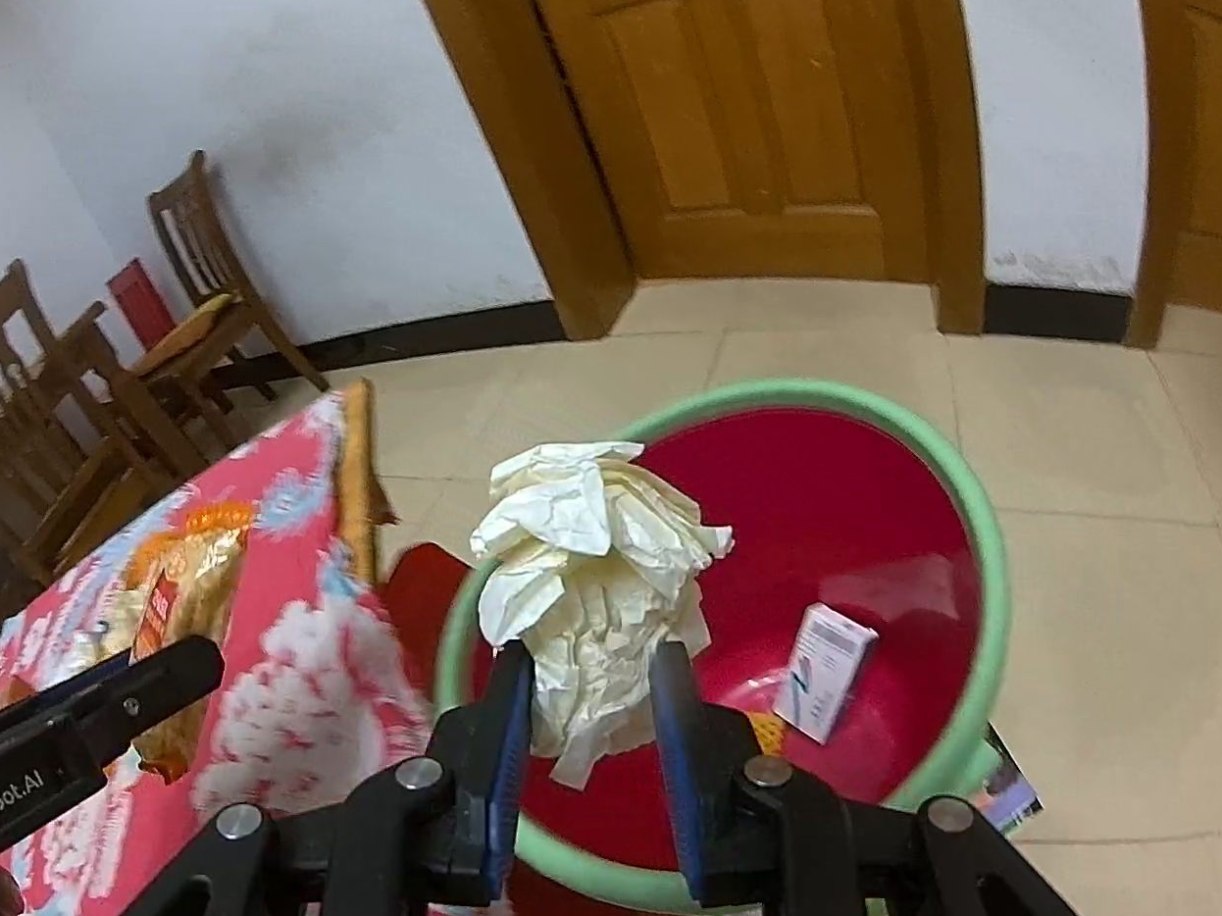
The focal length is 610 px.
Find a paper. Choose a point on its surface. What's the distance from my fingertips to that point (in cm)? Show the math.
Where the fingertips would meet: pixel (598, 671), depth ≈ 12.9 cm
Paper: pixel (600, 551), depth ≈ 11.0 cm
Forward = object depth - fingertip depth = 11.0 - 12.9 = -1.9 cm
Right of the fingertips ≈ 0.0 cm
Down from the fingertips ≈ -2.8 cm
Total distance = √(forward² + right² + down²) = √((-1.9)² + 0.0² + (-2.8)²) = 3.4 cm
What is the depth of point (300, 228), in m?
1.493
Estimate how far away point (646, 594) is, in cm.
12.0
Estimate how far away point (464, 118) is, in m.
1.108
